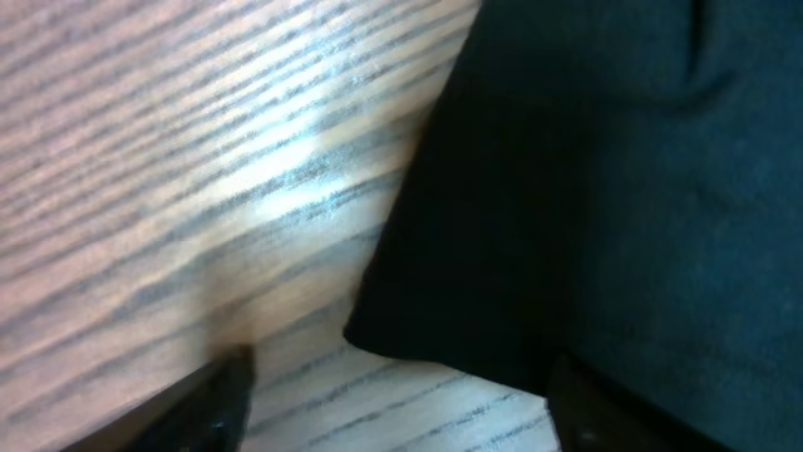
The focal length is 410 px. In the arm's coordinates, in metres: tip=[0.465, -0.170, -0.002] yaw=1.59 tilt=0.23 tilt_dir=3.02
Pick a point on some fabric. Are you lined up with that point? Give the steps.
Fabric: pixel (592, 240)
Going straight down, the gripper lands at: (396, 366)
Error right in the picture ≈ 0.044 m
Error up in the picture ≈ 0.032 m
Picture right, in the arm's axes = (cos(yaw), sin(yaw)) = (cos(1.59), sin(1.59)) = (-0.019, 1.000)
Picture up, in the arm's axes = (-sin(yaw), cos(yaw)) = (-1.000, -0.019)
Move = error right · picture right + error up · picture up = 0.044 · (-0.019, 1.000) + 0.032 · (-1.000, -0.019) = (-0.033, 0.043) m
Target = tip + move = (0.465, -0.170) + (-0.033, 0.043) = (0.432, -0.127) m
Length of the move = √((-0.033)² + 0.043²) = 0.054 m
Lined up (within 0.02 m)? 0.054 ≥ 0.02, so no
